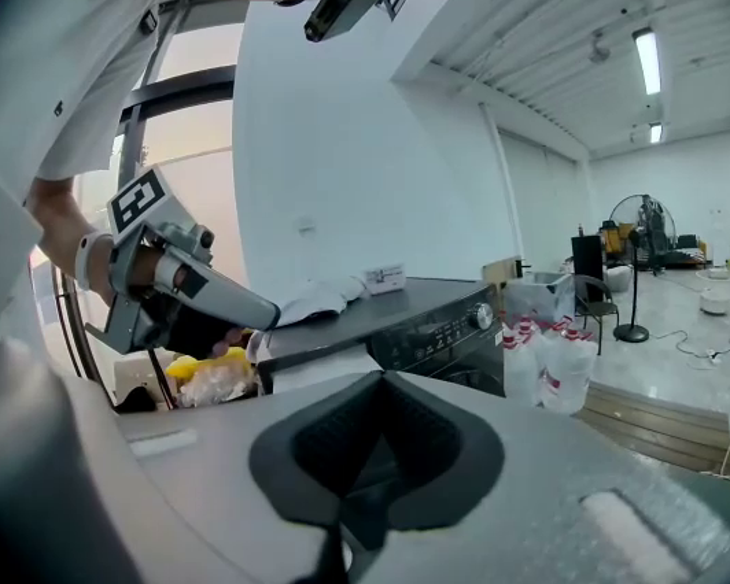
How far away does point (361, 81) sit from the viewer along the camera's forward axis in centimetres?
106.4

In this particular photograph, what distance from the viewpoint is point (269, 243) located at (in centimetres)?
106.5

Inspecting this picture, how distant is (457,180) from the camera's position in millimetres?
1405

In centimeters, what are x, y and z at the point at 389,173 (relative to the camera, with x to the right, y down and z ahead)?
(15.1, -78.2, 122.5)

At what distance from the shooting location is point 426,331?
412 millimetres

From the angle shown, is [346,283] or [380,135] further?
[380,135]

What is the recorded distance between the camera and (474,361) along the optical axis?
0.472 m

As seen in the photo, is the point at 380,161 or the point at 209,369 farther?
the point at 380,161

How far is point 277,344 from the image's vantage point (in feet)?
1.317

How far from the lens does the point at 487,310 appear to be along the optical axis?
46.2cm

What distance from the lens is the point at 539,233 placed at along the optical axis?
6.808ft

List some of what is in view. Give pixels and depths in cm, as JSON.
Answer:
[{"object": "washing machine", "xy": [445, 328], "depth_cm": 43.0}]

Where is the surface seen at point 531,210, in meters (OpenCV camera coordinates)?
(2.079, -0.983, 1.987)

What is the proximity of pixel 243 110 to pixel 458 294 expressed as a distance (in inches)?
59.95

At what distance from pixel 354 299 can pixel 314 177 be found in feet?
2.771

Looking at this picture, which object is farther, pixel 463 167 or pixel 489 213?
pixel 489 213

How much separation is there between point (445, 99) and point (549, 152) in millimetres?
2520

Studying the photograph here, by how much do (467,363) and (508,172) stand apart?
210.5 centimetres
